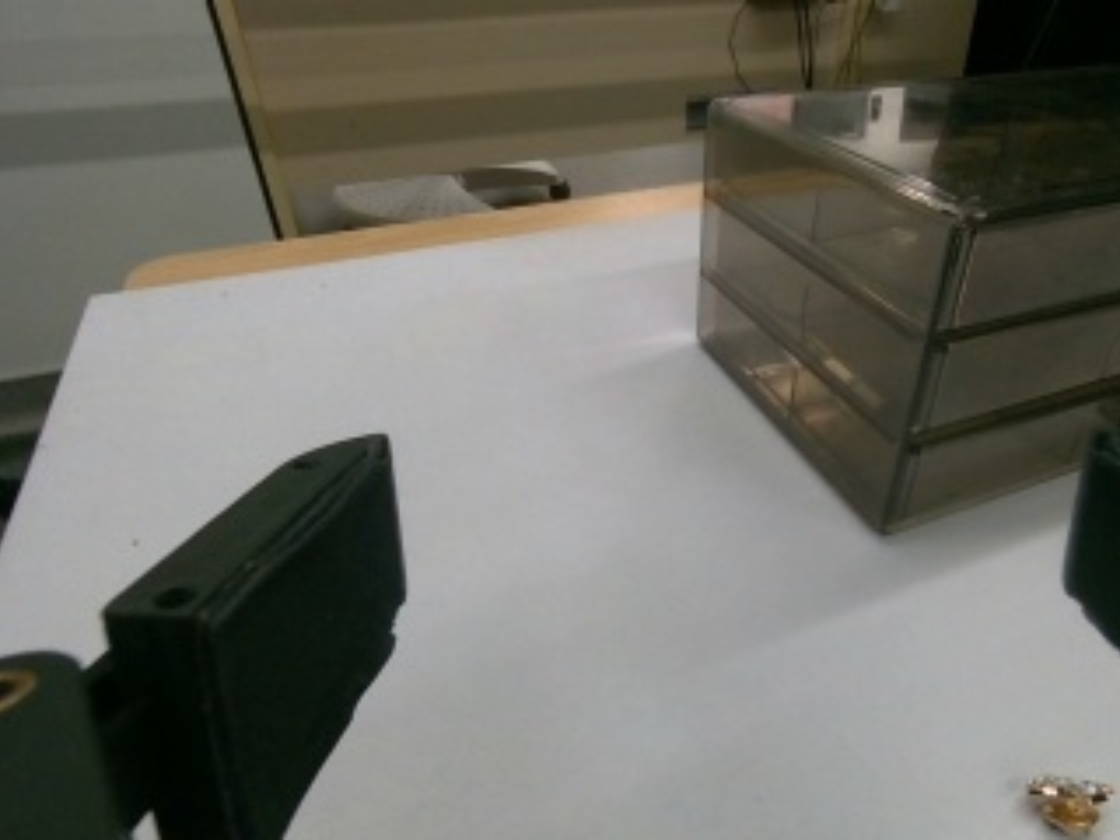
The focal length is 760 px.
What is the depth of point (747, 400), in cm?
29.9
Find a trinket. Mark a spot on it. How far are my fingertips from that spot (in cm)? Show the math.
Where the fingertips would meet: pixel (719, 470), depth ≈ 11.4 cm
Trinket: pixel (1069, 799), depth ≈ 16.7 cm
Forward = object depth - fingertip depth = 16.7 - 11.4 = 5.3 cm
Right of the fingertips ≈ 8.2 cm
Down from the fingertips ≈ 7.7 cm
Total distance = √(forward² + right² + down²) = √(5.3² + 8.2² + 7.7²) = 12.4 cm
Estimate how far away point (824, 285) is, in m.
0.235
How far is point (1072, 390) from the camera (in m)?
0.238
